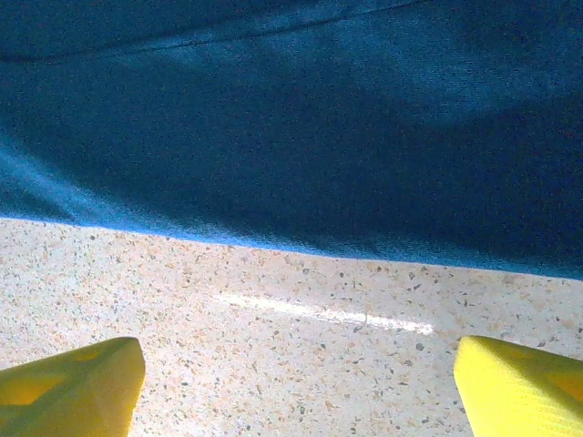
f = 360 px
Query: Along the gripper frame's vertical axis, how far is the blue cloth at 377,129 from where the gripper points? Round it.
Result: up 0.04 m
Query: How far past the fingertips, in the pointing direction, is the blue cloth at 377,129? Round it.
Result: approx. 0.08 m
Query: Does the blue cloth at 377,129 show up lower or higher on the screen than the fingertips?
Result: higher
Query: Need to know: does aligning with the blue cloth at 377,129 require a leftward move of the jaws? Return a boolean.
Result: false
